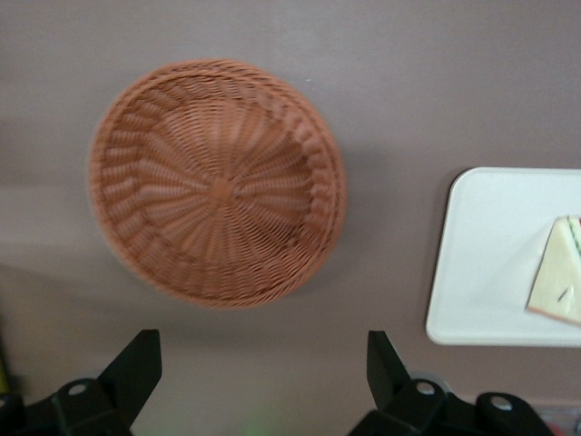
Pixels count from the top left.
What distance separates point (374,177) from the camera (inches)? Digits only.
17.7
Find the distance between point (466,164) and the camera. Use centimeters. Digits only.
44.2
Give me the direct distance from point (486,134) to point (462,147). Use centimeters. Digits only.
3.1
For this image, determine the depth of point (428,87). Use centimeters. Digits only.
41.1
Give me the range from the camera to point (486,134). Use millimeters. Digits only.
429
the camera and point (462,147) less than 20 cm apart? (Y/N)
N
